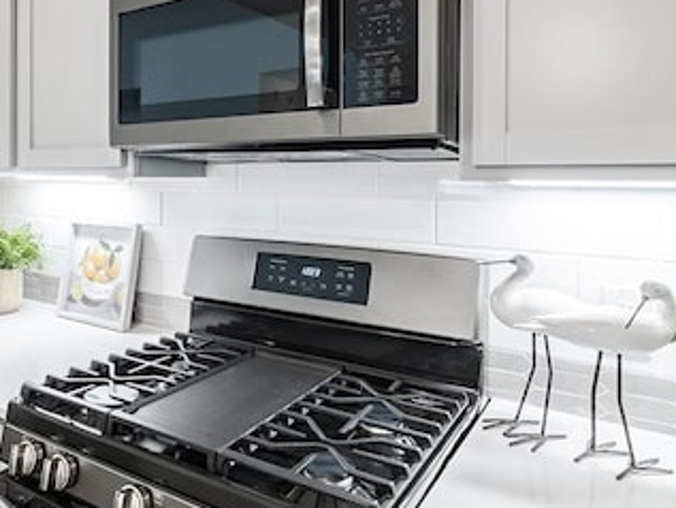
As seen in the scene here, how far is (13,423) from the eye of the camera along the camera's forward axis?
117 centimetres

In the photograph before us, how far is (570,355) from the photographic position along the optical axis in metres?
1.38

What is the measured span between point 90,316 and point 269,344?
64cm

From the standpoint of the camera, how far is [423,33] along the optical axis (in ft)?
3.43

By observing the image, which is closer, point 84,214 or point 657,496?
point 657,496

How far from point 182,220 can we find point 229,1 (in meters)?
0.76

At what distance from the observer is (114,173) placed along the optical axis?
1.52 metres

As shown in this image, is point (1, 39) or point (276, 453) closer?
point (276, 453)

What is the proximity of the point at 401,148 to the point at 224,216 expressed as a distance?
26.1 inches

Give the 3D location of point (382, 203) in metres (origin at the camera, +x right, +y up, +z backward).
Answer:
(0.09, 0.12, -1.53)

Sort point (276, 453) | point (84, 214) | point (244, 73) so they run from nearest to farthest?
point (276, 453) → point (244, 73) → point (84, 214)

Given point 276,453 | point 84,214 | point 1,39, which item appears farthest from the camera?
point 84,214

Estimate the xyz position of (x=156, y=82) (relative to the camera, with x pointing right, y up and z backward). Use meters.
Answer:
(-0.39, 0.37, -1.30)

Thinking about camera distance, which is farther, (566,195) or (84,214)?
(84,214)

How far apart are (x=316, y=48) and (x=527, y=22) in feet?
1.08

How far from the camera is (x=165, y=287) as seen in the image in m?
1.84

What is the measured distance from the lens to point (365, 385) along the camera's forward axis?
4.49ft

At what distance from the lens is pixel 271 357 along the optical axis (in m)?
1.55

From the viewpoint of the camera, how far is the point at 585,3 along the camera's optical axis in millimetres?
1012

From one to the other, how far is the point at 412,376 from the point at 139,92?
0.85 m

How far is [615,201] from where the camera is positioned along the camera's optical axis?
4.30 feet

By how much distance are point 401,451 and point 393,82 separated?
592 mm

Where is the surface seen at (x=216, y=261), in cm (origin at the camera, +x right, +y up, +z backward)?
(-33, -2, -167)
